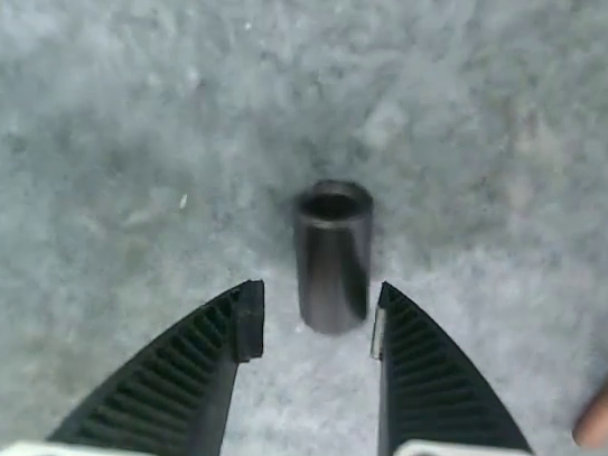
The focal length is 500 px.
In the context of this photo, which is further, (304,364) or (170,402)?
(304,364)

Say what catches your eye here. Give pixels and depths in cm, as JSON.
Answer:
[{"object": "grey carpeted table", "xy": [104, 114], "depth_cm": 10.7}, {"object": "short black cylindrical metal sleeve", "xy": [334, 256], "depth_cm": 11.1}]

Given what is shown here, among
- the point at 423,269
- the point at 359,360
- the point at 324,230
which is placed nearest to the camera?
the point at 324,230

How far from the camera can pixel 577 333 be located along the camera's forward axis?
15.0cm

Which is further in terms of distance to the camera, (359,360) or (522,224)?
(359,360)

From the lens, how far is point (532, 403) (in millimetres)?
171

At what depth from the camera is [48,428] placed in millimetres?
174

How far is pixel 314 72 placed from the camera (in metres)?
0.10

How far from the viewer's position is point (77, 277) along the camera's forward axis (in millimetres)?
133

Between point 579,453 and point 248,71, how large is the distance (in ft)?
0.61

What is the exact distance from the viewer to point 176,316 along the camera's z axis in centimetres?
14.3

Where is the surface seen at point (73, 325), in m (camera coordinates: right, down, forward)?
(-0.065, 0.027, 0.144)

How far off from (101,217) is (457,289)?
0.09 meters

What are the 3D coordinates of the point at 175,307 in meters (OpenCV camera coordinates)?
(-0.036, 0.022, 0.141)

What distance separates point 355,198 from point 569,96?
0.164ft

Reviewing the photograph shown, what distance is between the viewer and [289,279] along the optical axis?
135 mm

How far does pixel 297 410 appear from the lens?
0.560ft

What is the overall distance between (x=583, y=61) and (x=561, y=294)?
66mm
